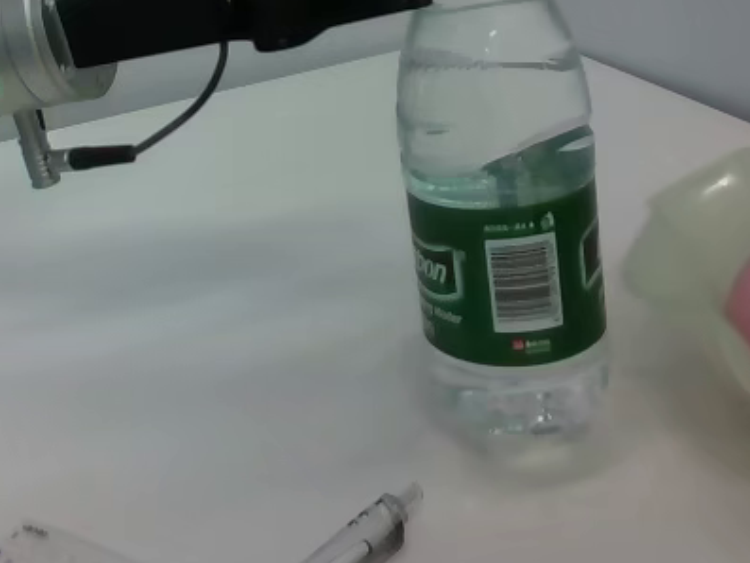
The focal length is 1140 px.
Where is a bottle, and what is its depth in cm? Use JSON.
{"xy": [494, 93], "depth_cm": 34.3}
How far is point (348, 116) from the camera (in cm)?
72.1
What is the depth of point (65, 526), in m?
0.389
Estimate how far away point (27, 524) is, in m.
0.391
